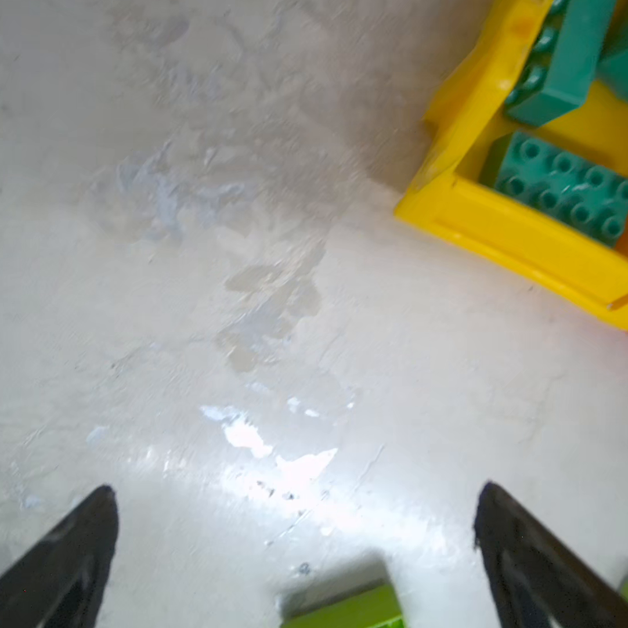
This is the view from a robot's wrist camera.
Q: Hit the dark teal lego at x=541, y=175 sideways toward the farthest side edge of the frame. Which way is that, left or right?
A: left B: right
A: A
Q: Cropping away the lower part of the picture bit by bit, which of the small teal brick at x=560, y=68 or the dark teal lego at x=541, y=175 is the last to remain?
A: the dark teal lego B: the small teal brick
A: B
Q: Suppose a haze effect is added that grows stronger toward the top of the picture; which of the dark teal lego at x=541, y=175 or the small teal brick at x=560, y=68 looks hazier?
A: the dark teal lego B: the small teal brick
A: B
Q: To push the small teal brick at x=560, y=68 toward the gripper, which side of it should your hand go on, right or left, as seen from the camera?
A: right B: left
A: A
